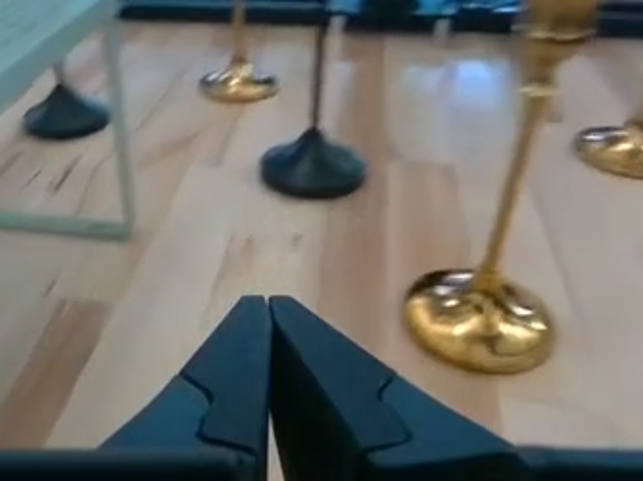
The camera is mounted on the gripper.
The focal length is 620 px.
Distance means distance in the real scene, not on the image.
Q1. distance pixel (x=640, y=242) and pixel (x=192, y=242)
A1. Estimated: 10.2 inches.

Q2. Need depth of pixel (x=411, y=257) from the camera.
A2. Depth: 14.4 inches.

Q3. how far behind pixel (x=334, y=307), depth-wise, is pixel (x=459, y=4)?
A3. Around 15.1 inches deeper.

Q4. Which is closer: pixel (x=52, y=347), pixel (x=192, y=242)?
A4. That's pixel (x=52, y=347).

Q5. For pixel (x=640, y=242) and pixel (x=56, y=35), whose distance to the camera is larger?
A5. Pixel (x=640, y=242), I'd say.

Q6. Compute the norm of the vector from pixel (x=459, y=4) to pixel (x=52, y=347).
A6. 23.4 inches or so.

